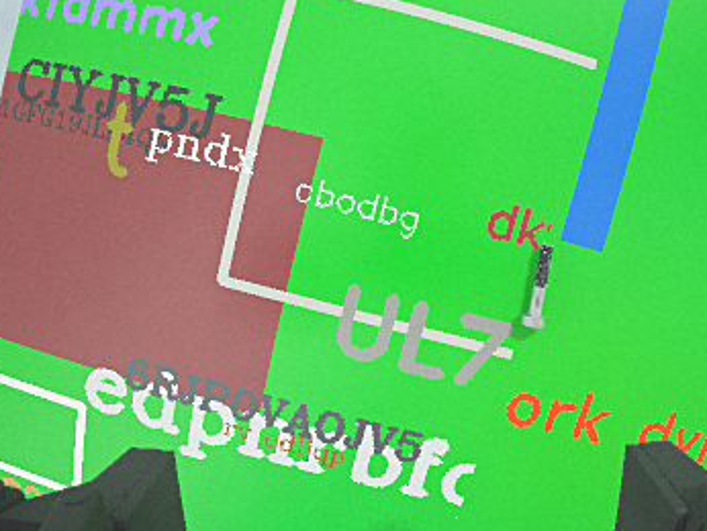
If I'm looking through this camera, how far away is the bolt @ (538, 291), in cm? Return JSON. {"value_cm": 18.5}
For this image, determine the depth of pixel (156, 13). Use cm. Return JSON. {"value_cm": 18.3}
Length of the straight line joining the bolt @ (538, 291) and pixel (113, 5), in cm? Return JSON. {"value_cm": 15.3}
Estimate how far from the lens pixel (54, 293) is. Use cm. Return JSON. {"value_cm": 20.0}
